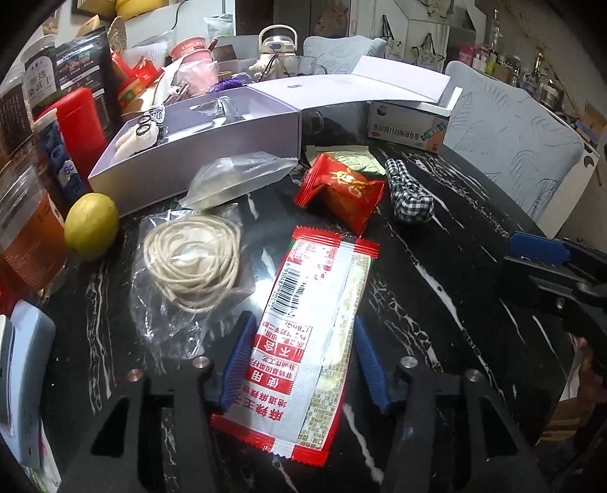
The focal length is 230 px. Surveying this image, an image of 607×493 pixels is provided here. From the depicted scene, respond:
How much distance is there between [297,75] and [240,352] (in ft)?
1.552

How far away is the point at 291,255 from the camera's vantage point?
0.147 meters

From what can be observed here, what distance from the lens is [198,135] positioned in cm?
17.3

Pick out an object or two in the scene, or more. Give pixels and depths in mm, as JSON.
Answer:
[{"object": "long red-and-white packet", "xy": [304, 341], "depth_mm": 113}]

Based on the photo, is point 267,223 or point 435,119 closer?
point 267,223

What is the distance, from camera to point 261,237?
0.171 m

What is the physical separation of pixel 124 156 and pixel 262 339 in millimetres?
274

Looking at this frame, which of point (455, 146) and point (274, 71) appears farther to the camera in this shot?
point (455, 146)

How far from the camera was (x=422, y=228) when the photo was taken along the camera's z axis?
0.599 feet

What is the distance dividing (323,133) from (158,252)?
27.5 centimetres

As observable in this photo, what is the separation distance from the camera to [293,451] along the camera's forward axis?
0.260ft

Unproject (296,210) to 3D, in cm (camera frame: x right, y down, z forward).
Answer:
(-0.4, -3.8, 19.0)

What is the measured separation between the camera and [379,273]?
15.2 centimetres

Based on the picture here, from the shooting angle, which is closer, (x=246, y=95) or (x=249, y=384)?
(x=249, y=384)

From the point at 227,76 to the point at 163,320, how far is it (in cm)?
56.5

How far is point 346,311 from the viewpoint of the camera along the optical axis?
0.124m

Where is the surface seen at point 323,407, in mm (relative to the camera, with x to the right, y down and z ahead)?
(10, 71, 93)

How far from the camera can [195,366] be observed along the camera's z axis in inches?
2.88
